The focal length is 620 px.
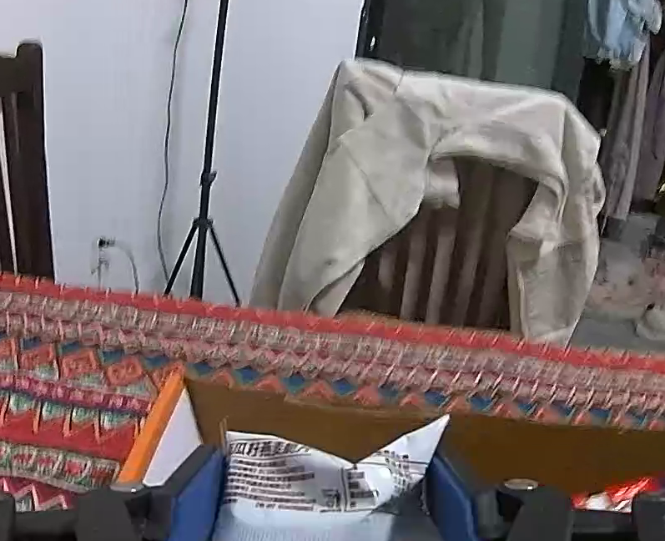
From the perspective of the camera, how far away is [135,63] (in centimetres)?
137.9

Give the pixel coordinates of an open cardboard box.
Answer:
(414, 418)

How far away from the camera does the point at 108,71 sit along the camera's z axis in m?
1.26

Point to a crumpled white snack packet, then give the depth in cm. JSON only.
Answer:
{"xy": [314, 500], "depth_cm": 13.3}

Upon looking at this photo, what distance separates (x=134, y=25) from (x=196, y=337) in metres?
1.10

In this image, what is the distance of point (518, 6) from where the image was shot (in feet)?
5.89

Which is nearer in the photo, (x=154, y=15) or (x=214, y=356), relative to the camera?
(x=214, y=356)

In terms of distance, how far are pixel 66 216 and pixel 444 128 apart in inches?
30.33

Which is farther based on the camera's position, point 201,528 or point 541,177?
point 541,177

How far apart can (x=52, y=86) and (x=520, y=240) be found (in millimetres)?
902

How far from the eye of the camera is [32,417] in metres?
0.36

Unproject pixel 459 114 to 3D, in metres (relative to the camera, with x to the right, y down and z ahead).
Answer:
(0.217, -0.269, 1.038)

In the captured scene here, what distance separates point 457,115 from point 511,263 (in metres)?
0.28

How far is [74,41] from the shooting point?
1.10m

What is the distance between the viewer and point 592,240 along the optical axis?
1078 mm

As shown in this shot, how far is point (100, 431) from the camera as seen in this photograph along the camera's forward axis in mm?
364

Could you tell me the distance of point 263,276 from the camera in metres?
1.17

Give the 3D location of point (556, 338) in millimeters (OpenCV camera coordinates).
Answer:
(418, 124, 1112)

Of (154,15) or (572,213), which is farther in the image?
(154,15)
